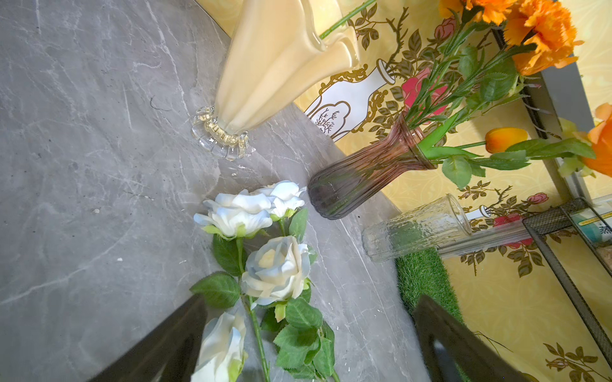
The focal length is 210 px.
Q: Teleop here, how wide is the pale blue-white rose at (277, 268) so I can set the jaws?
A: 0.075 meters
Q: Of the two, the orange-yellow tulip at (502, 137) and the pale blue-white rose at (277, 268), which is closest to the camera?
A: the pale blue-white rose
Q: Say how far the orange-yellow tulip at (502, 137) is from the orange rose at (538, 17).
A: 0.130 meters
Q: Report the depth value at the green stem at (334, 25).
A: 0.260 meters
